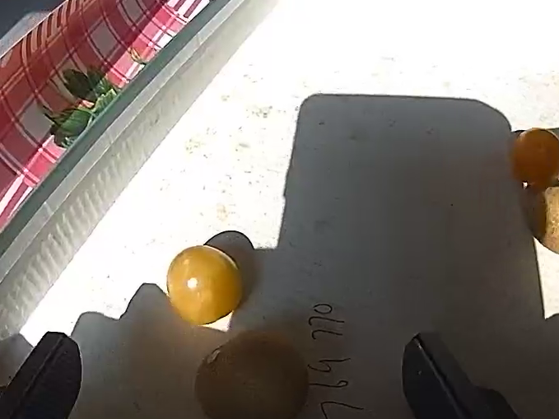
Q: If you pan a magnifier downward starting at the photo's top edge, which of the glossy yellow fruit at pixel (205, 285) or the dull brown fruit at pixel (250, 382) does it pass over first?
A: The glossy yellow fruit
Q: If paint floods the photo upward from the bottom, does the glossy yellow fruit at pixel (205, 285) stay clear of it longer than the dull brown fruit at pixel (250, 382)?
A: Yes
